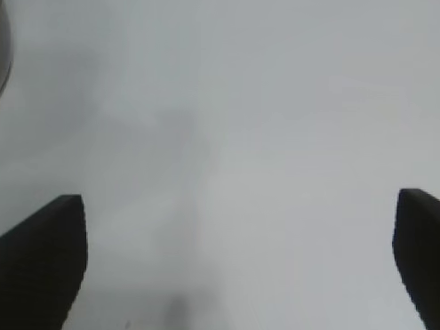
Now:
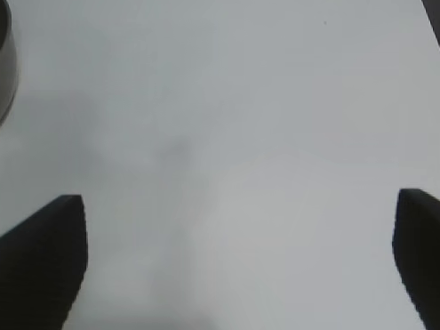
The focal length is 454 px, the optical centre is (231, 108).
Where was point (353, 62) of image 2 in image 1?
[362, 28]
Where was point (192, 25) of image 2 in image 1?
out of view
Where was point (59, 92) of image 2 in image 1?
[57, 60]
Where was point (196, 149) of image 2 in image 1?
[199, 121]
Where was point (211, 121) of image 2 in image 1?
[214, 91]
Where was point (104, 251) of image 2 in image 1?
[107, 226]
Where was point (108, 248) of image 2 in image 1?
[112, 223]
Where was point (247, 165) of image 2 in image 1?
[251, 138]
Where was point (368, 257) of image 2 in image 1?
[373, 232]
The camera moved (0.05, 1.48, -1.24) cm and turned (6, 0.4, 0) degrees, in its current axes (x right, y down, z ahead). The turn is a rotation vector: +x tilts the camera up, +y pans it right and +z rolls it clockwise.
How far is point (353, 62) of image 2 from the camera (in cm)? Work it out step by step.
In image 1: (362, 28)
Lens distortion: small
Corrected for the turn = (362, 28) rotated by (-6, -0.4, 0) degrees = (357, 76)
Shift in y = 76 - 62 = 14 px
Pixels from centre = 76 - 108 = -32 px
Depth = (focal length * move down - pixels from centre * move ahead) / shift = (454 * 1.48 - (-32) * (-1.24)) / 14 = (671.92 - 39.68) / 14 = 632.24 / 14 = 45.2 cm
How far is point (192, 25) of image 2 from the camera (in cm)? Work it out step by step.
In image 1: out of view, so can't triangulate
Depth by eye ≈ 49.3 cm
